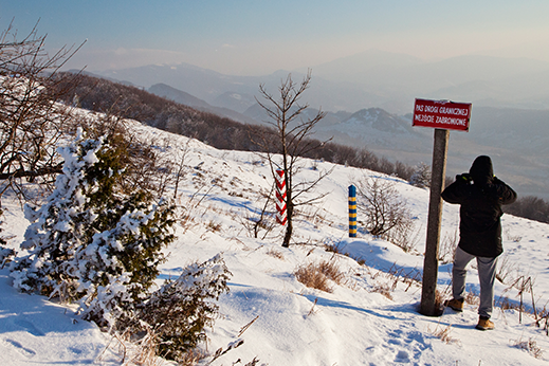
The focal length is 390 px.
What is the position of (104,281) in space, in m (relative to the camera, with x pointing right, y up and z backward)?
(-1.08, -0.63, -2.34)

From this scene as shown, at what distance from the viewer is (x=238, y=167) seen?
22.0 meters

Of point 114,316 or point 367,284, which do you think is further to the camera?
point 367,284

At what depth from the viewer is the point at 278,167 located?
9471 mm

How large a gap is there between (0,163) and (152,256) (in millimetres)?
5085

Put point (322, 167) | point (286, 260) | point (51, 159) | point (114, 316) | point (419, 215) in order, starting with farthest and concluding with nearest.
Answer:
point (322, 167), point (419, 215), point (286, 260), point (51, 159), point (114, 316)

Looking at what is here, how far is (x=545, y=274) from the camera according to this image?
11.6m

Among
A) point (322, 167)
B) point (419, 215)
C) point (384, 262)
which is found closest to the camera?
point (384, 262)

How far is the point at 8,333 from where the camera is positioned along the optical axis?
205cm

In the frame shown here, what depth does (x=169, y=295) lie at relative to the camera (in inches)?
103

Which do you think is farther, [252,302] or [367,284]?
[367,284]

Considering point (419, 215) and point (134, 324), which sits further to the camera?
point (419, 215)

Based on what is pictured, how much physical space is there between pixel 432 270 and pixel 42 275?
14.1 feet

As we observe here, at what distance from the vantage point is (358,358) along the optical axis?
3.57 metres

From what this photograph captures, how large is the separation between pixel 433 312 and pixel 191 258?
308 centimetres

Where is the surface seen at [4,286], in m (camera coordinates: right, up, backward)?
(-1.90, -0.73, -2.52)

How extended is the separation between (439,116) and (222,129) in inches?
1709

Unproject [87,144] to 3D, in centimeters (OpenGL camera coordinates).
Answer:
(-122, 25, -240)

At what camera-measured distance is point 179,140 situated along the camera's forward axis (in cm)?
2368

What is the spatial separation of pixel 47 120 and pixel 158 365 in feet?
15.0

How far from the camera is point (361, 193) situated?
21580 millimetres

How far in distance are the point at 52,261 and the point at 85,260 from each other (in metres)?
0.46

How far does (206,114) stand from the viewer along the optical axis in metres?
54.3
